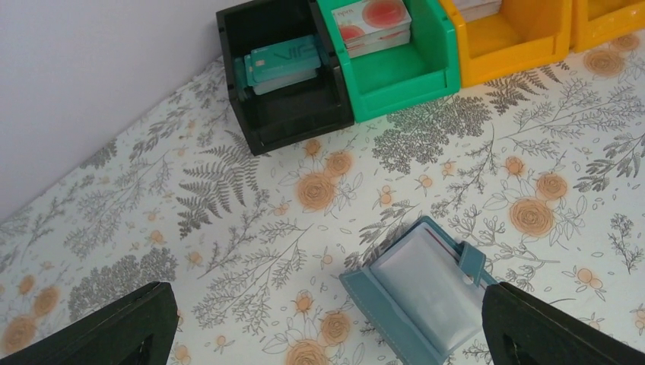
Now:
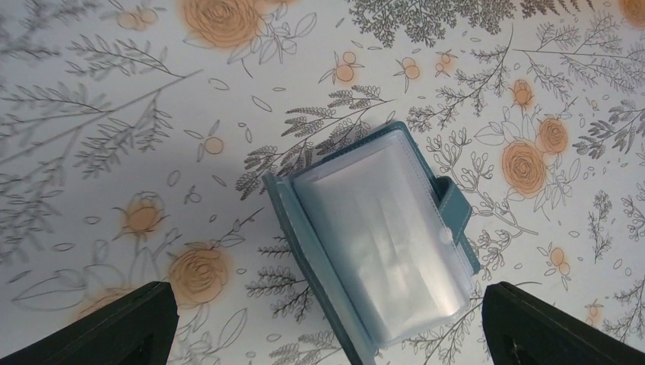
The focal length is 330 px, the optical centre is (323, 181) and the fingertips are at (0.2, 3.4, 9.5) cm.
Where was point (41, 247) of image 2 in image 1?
[267, 324]
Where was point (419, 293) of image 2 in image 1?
[455, 317]
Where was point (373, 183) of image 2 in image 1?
[412, 259]
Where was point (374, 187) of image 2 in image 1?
[413, 261]
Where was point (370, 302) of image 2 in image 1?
[429, 327]
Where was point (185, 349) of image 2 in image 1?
out of view
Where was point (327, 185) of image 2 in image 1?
[386, 266]
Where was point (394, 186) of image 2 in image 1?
[424, 258]
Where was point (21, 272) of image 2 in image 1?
[262, 337]
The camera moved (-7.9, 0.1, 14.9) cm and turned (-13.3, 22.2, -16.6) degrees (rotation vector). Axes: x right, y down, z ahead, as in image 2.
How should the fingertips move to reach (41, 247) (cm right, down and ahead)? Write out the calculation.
Same point in image 1: (267, 324)
Lens distortion: small
Corrected for the turn = (267, 324) rotated by (13.3, -22.2, 16.6) degrees = (95, 213)
Parallax in x = 95 - 41 = 54 px
Pixels from centre = 95 - 323 = -228 px
Depth = (focal length * move right - pixels from centre * move ahead) / parallax = (330 * (-7.9) - (-228) * 14.9) / 54 = (-2607 - (-3397.2)) / 54 = 790.2 / 54 = 14.6 cm
Right of the camera ~ -12.7 cm
Down from the camera ~ 3.0 cm
Offset = (right, down, depth) - fingertips = (-12.7, 3.0, 14.6) - (0.2, 3.4, 9.5) = (-12.9, -0.4, 5.1) cm
Would the fingertips close on that exact spot? no
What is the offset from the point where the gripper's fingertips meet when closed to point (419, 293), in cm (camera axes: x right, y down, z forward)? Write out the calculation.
Same point in image 1: (455, 317)
Lens distortion: small
Corrected for the turn = (455, 317) rotated by (13.3, -22.2, 16.6) degrees = (290, 240)
Parallax in x = 290 - 419 = -129 px
Pixels from centre = 290 - 323 = -33 px
Depth = (focal length * move right - pixels from centre * move ahead) / parallax = (330 * (-7.9) - (-33) * 14.9) / (-129) = (-2607 - (-491.7)) / (-129) = -2115.3 / (-129) = 16.4 cm
Right of the camera = (x - centre x) * depth / focal length = (419 - 323) * 16.4 / 330 = 4.8 cm
Down from the camera = (y - centre y) * depth / focal length = (293 - 181) * 16.4 / 330 = 5.6 cm
Offset = (right, down, depth) - fingertips = (4.8, 5.6, 16.4) - (0.2, 3.4, 9.5) = (4.6, 2.2, 6.9) cm
Would the fingertips close on that exact spot? no
